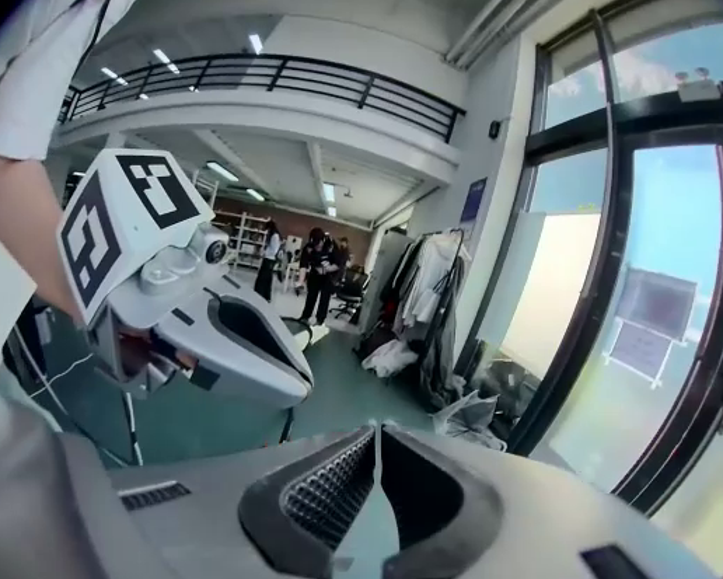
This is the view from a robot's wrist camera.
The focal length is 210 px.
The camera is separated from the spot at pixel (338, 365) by 2.03 metres.
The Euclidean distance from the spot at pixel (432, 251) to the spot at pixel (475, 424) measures 1.52 metres.
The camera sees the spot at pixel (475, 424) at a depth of 1.31 metres.
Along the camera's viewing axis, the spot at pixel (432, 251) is 1.85 metres out.
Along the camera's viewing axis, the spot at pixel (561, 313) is 1.12 metres out.
